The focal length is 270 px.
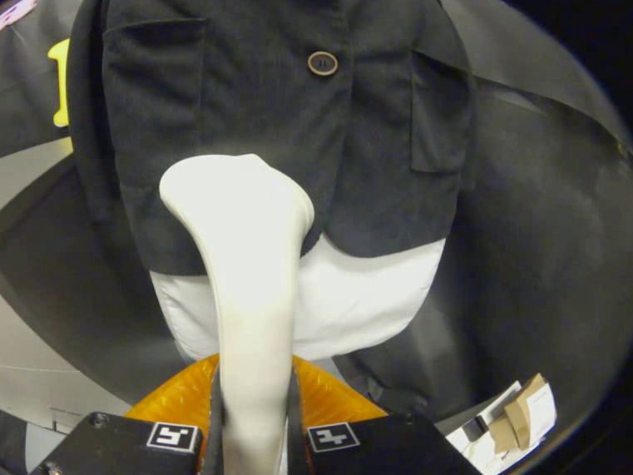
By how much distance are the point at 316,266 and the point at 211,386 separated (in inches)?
6.13

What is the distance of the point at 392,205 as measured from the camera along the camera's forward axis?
237 millimetres

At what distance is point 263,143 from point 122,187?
0.109 m

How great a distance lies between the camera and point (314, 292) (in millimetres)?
242

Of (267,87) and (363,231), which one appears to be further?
(363,231)

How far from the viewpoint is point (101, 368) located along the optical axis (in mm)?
146

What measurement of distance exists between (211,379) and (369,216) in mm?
188

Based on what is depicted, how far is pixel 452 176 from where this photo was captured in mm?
255

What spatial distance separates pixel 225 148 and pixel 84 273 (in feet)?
0.544

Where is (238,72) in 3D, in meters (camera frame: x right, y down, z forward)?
(-0.046, -0.133, 0.147)

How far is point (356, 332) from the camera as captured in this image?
0.936 ft

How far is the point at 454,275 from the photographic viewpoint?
0.677 m

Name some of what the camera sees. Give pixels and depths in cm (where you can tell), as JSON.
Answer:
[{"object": "white garment steamer", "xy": [246, 279]}, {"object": "dark buttoned jacket", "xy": [270, 103], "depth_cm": 16.6}, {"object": "white mannequin torso", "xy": [353, 295], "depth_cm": 26.0}]

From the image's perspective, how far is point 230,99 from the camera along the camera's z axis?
154mm

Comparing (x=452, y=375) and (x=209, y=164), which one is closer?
(x=209, y=164)

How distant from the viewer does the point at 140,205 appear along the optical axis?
161 mm

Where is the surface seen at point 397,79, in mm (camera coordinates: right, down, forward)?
(80, -158, 188)

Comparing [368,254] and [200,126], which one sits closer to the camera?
[200,126]
